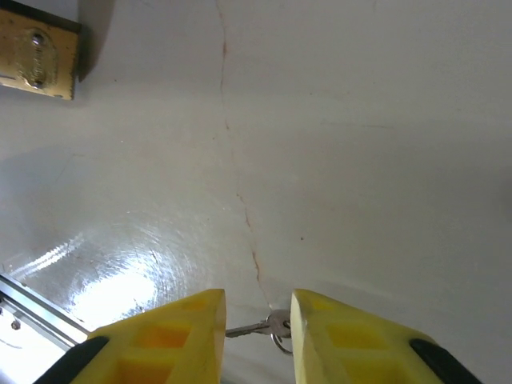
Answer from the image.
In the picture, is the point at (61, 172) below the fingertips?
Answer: No.
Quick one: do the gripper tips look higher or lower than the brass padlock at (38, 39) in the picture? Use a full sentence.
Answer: The gripper tips are lower in the picture.
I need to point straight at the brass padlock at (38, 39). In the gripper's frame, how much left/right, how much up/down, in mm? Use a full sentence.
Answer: To line the gripper up with the brass padlock at (38, 39) in its own frame, it should move 75 mm left and 71 mm up.
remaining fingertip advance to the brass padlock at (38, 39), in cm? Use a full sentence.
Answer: Depth-wise, along the approach, the brass padlock at (38, 39) lies in front of the fingers by 4.7 cm.
